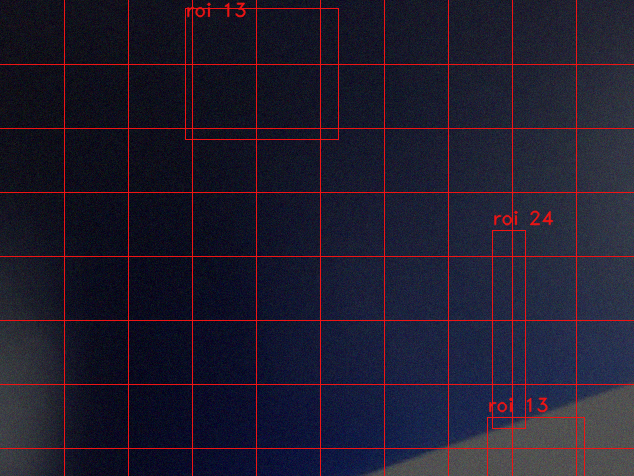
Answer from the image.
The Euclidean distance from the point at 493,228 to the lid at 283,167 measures 0.028 meters.
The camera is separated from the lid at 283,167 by 0.091 meters.
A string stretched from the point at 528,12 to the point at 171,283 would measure 0.056 meters.
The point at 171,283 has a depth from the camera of 0.089 meters.
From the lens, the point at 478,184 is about 0.096 meters away.
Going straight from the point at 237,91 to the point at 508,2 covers 0.036 meters.
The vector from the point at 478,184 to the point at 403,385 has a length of 0.027 meters.
